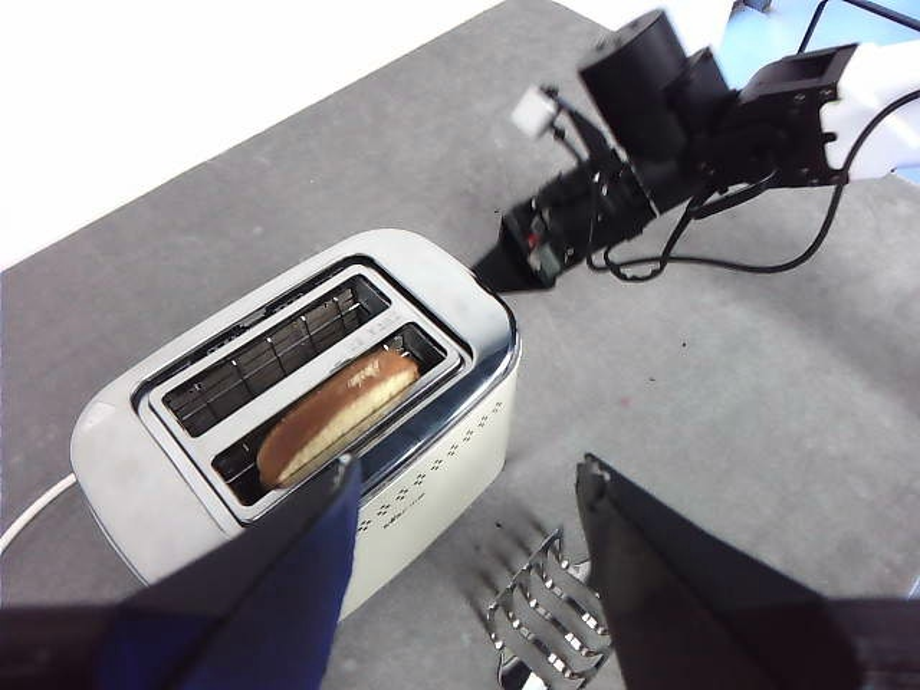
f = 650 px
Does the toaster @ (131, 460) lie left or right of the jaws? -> left
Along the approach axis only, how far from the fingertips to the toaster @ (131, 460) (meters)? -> 0.193 m
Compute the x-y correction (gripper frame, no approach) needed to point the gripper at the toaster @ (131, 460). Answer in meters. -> 0.182 m left / 0.109 m down
